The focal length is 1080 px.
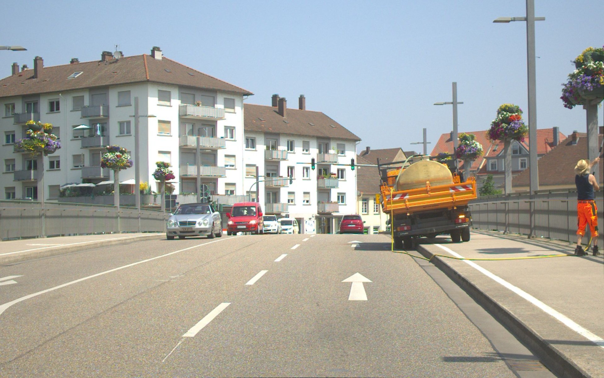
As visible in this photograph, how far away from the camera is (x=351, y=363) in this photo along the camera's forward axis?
9.45m

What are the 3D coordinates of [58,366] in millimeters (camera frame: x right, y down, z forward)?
(-2065, 1540, 9238)

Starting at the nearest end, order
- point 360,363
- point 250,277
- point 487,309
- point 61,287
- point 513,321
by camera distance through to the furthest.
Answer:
1. point 360,363
2. point 513,321
3. point 487,309
4. point 61,287
5. point 250,277

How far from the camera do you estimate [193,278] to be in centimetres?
1848

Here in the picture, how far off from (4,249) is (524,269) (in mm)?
14942

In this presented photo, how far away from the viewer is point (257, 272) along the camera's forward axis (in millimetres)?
20099

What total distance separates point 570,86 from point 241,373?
15.5 metres

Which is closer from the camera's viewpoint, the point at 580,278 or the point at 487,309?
the point at 487,309

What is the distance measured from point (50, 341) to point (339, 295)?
5.60 meters

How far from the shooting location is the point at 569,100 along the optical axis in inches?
901

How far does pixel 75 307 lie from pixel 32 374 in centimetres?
513

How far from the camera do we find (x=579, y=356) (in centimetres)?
895

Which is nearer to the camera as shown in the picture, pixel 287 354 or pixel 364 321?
pixel 287 354

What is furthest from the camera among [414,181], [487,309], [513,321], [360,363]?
[414,181]

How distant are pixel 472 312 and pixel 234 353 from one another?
4.38 meters

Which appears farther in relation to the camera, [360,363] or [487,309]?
[487,309]

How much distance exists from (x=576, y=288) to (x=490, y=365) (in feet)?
18.9

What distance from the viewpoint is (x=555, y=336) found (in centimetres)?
1019

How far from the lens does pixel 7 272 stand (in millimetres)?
21626

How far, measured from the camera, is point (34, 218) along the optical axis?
3655 cm

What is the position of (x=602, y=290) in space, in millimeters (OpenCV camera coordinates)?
(4031, 1394, 14381)

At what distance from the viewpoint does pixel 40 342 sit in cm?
1078

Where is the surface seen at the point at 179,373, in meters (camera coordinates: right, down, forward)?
(-1.00, 1.55, 8.95)
